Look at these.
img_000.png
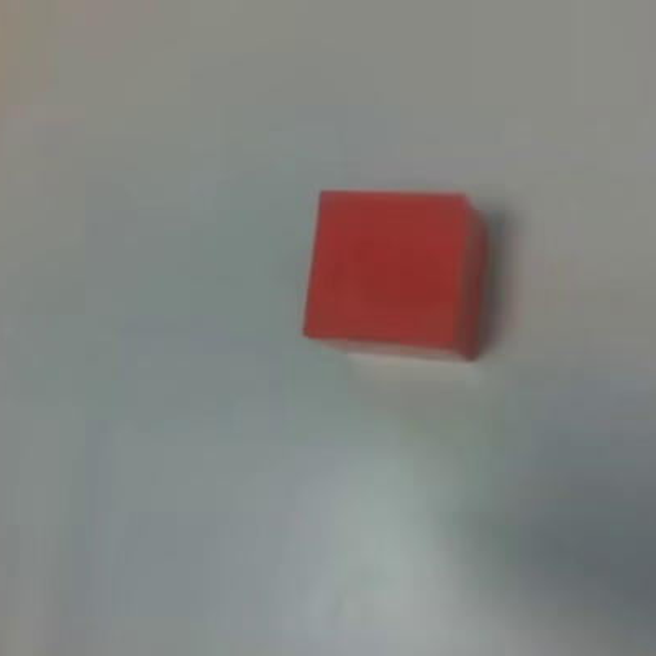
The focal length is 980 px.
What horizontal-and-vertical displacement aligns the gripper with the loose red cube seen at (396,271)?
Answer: 23mm to the right and 6mm up
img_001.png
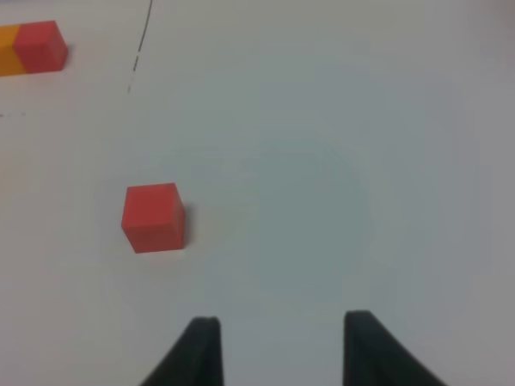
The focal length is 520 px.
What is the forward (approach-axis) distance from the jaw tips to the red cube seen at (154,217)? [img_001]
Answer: ~249mm
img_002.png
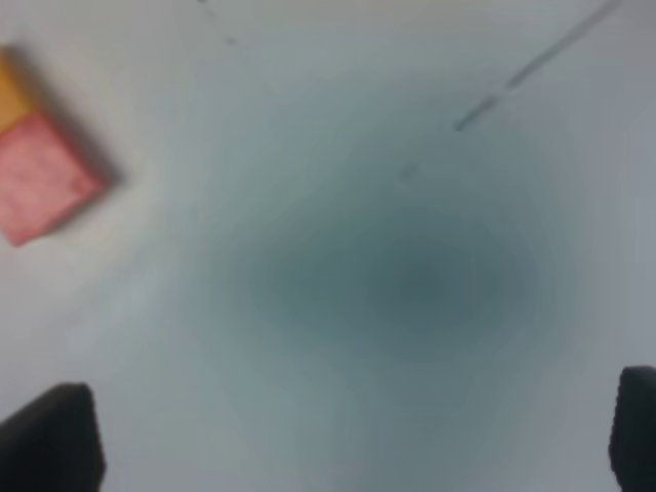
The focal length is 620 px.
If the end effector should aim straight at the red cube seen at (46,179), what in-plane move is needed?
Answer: 118mm to the left and 3mm up
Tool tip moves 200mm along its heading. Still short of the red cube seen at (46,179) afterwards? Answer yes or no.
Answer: No
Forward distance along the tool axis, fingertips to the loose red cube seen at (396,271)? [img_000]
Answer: ~153mm
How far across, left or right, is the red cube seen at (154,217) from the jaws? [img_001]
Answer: 79mm to the left
